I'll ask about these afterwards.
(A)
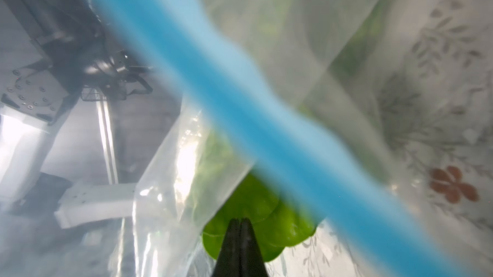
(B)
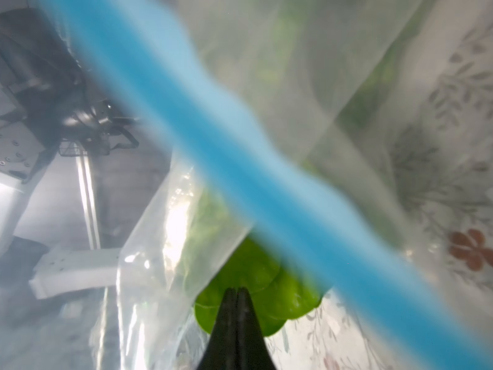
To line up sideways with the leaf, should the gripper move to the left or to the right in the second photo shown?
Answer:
Right
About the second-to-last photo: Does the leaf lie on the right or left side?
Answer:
Right
